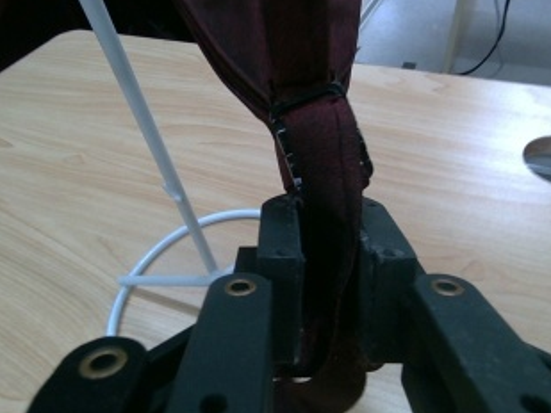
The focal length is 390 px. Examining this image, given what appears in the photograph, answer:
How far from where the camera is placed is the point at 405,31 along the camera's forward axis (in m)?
1.686

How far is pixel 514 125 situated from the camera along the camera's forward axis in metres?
0.276

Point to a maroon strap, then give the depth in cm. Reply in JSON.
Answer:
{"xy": [318, 162], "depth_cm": 8.4}

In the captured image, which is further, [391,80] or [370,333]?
[391,80]

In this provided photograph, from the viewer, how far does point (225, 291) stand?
7.0cm

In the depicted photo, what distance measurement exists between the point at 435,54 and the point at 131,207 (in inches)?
62.25

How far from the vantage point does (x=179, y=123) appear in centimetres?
33.5

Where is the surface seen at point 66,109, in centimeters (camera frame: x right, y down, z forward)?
(-19.9, -9.3, 37.7)

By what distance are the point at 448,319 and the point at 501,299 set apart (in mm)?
163

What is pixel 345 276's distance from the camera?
0.283 feet

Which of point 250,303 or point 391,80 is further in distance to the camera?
point 391,80

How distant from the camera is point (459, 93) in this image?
308 mm

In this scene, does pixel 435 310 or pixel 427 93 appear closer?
pixel 435 310

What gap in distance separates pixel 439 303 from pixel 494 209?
197 millimetres

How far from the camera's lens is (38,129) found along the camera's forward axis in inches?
14.23

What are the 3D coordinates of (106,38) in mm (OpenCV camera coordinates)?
(-46, -46, 107)

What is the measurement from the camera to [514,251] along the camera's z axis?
0.212 meters

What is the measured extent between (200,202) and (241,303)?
210 millimetres
